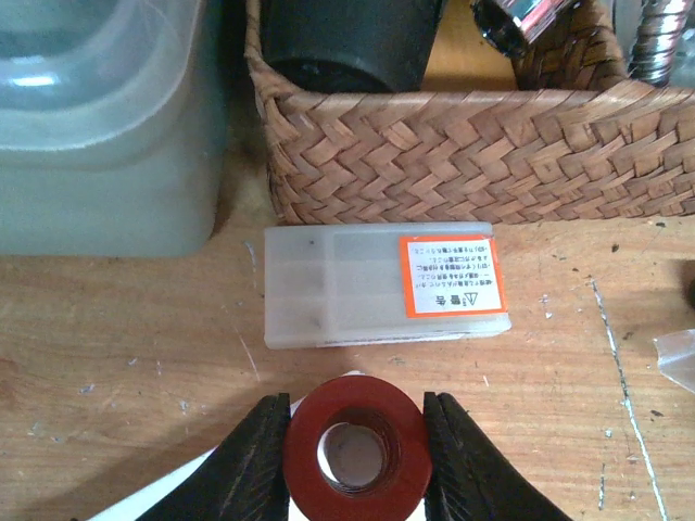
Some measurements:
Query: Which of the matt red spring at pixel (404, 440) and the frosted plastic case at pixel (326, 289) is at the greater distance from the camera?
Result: frosted plastic case
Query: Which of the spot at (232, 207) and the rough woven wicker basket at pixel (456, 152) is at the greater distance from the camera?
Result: spot at (232, 207)
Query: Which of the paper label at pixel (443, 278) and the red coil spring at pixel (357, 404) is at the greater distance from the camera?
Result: paper label
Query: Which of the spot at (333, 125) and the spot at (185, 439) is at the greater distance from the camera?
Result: spot at (185, 439)
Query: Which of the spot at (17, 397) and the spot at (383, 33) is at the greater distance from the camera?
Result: spot at (17, 397)
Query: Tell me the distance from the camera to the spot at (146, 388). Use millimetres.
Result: 163
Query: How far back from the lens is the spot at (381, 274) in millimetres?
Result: 170
